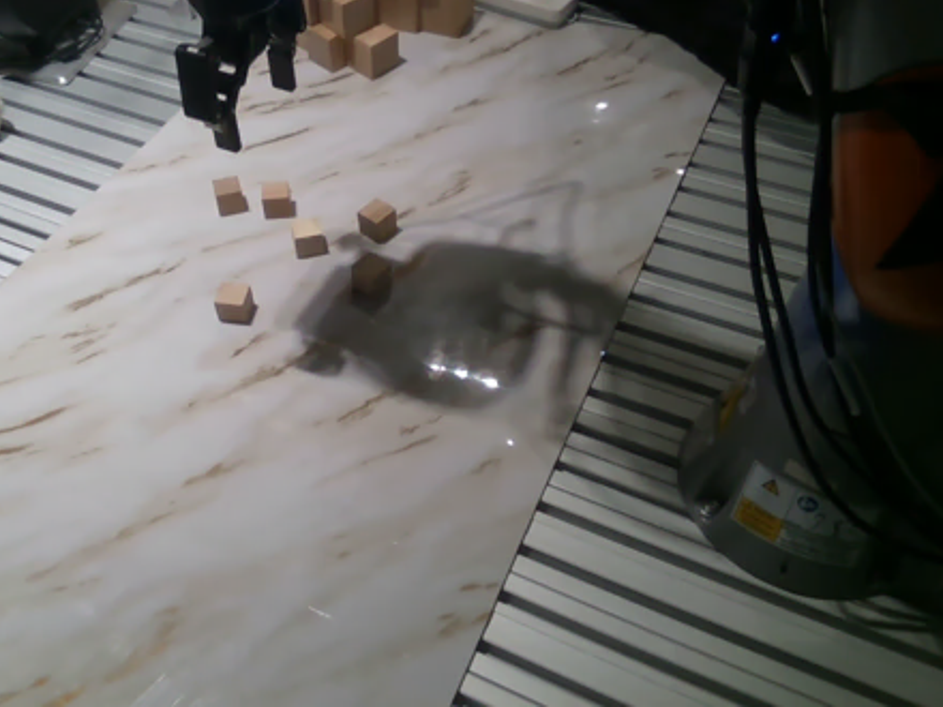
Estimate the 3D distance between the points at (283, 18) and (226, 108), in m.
0.121
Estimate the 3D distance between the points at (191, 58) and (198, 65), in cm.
0.7
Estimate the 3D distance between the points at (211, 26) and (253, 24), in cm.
4.3
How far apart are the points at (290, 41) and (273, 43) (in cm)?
1.8
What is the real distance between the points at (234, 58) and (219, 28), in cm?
3.1
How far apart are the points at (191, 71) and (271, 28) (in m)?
0.082
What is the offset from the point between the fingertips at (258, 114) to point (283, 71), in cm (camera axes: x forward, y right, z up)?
1.1, 2.1, 3.9
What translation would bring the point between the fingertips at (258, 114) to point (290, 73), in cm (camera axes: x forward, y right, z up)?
1.0, 2.6, 3.7
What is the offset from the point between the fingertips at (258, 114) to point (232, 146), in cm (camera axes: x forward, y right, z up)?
-3.3, -1.7, -3.3
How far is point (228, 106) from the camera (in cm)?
76.9
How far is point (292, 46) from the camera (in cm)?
83.0
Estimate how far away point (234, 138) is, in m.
0.796
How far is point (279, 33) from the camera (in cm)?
79.6
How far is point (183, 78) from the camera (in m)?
0.741
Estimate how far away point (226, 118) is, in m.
0.782
